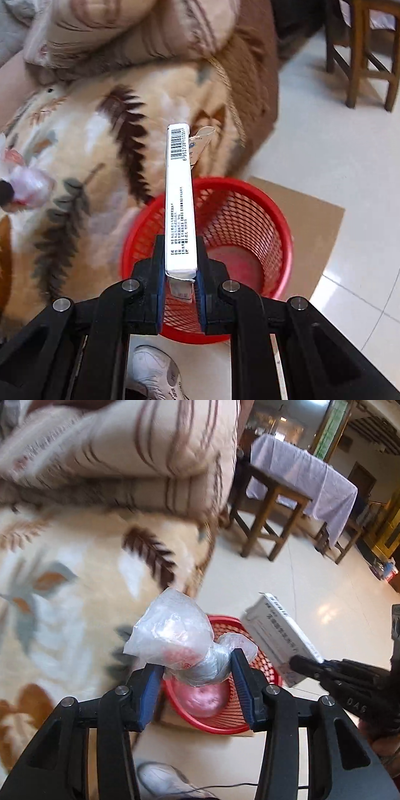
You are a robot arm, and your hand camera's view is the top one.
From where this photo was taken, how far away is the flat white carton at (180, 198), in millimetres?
116
